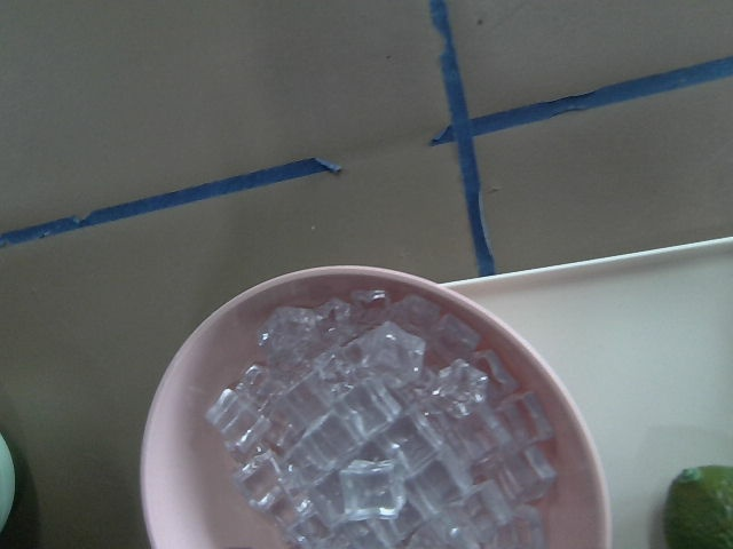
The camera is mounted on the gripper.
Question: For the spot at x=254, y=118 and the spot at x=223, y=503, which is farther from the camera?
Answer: It's the spot at x=254, y=118.

